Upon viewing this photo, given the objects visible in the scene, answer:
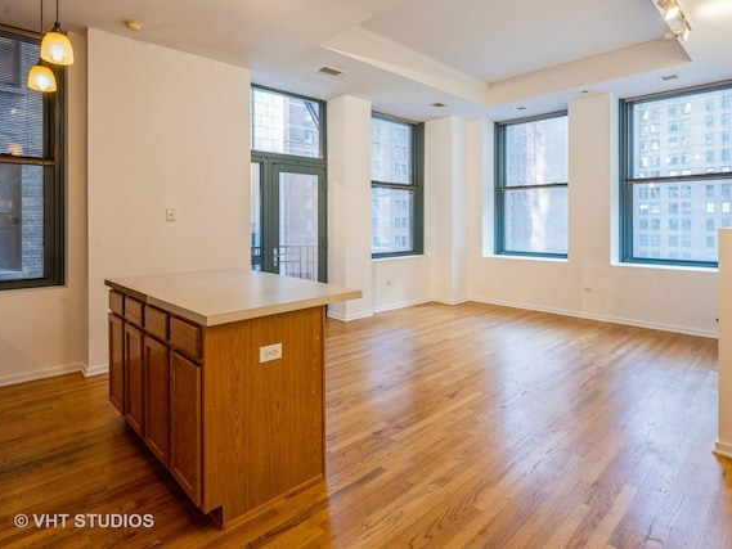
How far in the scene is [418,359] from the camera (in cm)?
420

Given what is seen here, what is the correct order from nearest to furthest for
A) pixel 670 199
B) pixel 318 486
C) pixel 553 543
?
pixel 553 543 → pixel 318 486 → pixel 670 199

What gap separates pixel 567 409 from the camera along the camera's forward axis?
120 inches

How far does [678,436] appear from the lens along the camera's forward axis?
262 centimetres

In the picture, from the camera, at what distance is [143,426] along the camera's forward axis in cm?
242

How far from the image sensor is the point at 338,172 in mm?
5777

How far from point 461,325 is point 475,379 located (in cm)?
192

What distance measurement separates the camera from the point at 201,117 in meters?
4.27

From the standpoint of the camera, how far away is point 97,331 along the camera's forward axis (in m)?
3.85

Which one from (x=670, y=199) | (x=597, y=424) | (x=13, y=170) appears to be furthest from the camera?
(x=670, y=199)

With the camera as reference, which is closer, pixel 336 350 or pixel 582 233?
pixel 336 350

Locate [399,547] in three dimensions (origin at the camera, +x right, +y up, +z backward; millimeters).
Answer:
(128, -1035, -1768)

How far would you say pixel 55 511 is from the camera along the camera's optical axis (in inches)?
80.2

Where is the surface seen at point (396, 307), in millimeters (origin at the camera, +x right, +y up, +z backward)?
(443, -477, -6649)

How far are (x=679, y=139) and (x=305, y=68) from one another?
430 cm

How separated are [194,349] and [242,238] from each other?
114 inches

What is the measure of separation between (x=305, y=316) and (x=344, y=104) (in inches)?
164

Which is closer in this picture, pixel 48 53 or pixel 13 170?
pixel 48 53

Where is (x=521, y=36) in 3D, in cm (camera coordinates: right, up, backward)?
(154, 235, -457)

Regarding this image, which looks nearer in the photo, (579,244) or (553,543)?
(553,543)

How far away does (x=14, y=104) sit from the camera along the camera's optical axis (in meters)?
3.65

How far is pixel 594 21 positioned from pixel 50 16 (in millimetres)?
4472

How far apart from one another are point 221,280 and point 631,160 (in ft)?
17.4
